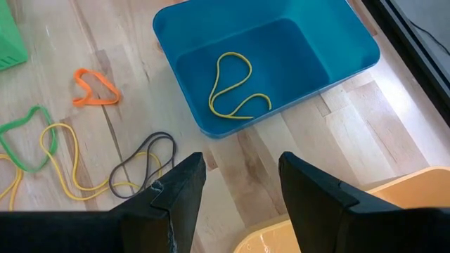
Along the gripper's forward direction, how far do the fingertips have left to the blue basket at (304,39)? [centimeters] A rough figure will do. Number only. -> 21
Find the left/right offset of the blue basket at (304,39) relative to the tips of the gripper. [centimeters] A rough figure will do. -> right by 9
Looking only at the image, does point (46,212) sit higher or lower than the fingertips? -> lower
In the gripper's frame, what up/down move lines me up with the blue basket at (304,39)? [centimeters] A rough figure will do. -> up by 5
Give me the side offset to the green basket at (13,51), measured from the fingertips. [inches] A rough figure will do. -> left by 9
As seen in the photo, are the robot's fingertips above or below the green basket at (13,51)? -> below
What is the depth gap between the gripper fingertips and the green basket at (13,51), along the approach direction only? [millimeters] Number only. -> 142
